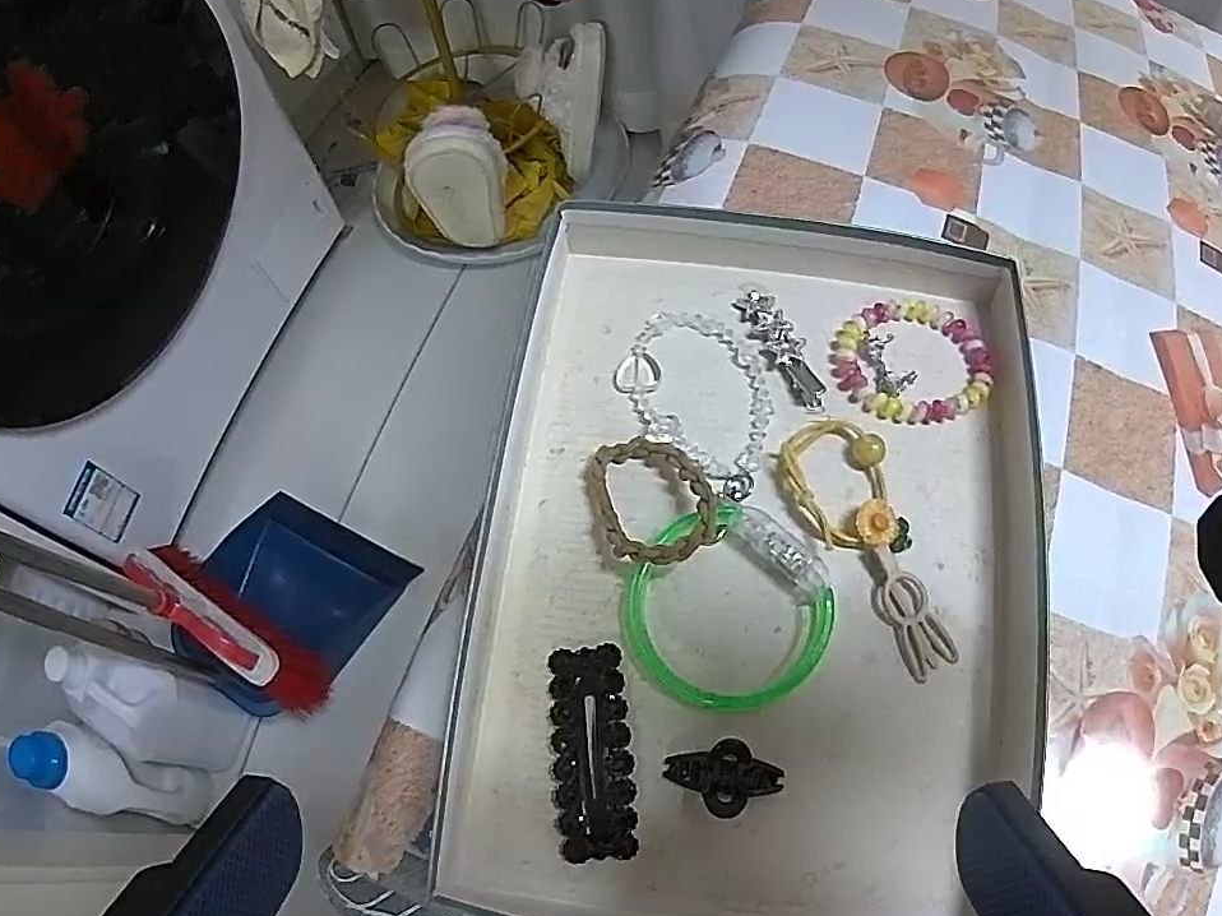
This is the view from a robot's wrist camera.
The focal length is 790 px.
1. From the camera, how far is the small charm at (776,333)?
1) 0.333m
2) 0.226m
1) 0.333m
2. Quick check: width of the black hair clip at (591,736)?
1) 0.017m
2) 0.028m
2) 0.028m
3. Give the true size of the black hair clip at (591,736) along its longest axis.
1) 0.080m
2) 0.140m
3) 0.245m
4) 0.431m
1) 0.080m
